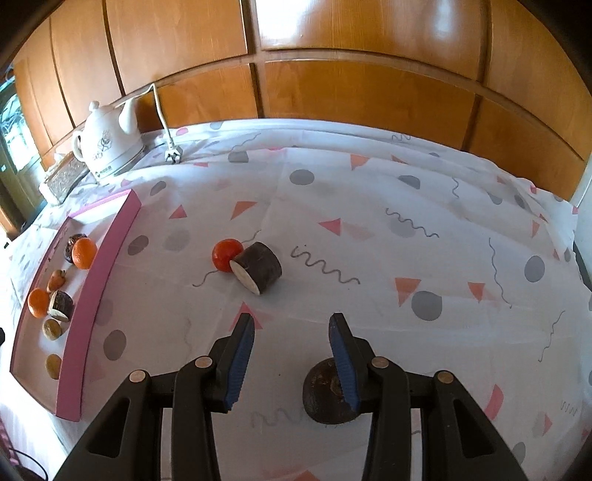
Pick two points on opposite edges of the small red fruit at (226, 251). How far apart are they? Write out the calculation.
True size ≈ 2.9 cm
Endpoints: (217, 268), (234, 239)
Size in the image = sqrt((234 - 217)^2 + (268 - 239)^2) = 34 px
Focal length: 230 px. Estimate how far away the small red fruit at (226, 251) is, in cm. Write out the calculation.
Distance = focal length * true size / size in the image = 230 * 2.9 / 34 = 19.6 cm
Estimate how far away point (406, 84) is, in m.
0.249
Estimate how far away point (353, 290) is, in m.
0.182
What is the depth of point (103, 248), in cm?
19.2
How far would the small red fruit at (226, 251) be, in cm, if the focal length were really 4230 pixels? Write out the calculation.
Distance = focal length * true size / size in the image = 4230 * 2.9 / 34 = 360.8 cm
